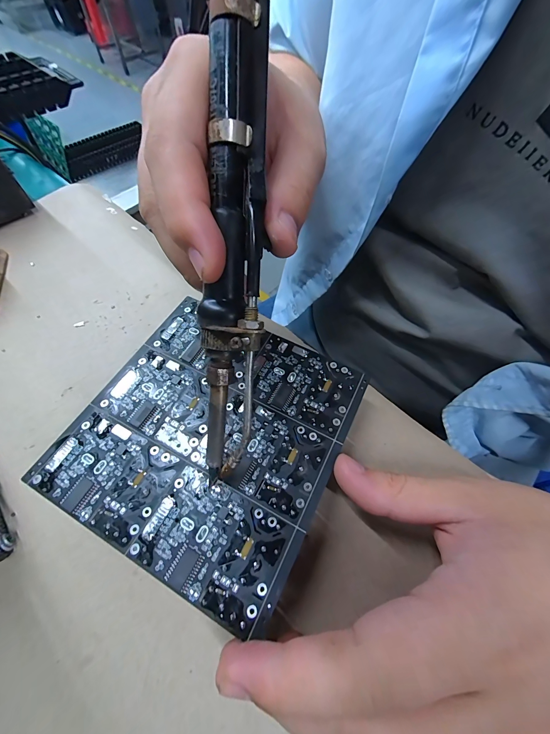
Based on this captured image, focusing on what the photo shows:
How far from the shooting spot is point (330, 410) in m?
0.168

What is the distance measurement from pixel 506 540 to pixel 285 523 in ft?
0.284

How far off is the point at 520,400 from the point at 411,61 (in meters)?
0.223

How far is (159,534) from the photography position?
136 mm

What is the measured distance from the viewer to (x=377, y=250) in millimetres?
248

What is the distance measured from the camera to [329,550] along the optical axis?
158mm

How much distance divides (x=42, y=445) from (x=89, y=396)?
0.038 meters

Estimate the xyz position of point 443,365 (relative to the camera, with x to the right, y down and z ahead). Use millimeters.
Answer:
(150, -1, 261)

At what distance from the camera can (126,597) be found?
0.477ft

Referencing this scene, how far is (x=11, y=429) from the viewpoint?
189 mm

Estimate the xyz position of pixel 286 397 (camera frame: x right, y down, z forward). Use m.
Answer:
(0.007, 0.018, 0.170)

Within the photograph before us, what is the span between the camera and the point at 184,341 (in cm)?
19.0

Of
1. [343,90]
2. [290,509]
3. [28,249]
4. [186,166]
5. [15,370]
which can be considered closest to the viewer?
[186,166]

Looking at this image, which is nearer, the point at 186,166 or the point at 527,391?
the point at 186,166

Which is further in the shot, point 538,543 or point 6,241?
point 6,241

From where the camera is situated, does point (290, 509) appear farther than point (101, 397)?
No

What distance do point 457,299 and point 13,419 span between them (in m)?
0.330

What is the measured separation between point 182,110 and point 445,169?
0.574ft

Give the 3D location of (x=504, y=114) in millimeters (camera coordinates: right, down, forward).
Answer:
(125, -137, 159)

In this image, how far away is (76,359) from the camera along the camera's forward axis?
215 millimetres

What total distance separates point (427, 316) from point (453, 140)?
11.4 cm

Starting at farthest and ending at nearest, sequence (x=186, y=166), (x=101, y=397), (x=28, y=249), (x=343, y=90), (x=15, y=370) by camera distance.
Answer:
(x=28, y=249) > (x=15, y=370) > (x=343, y=90) > (x=101, y=397) > (x=186, y=166)

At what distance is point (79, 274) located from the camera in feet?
0.847
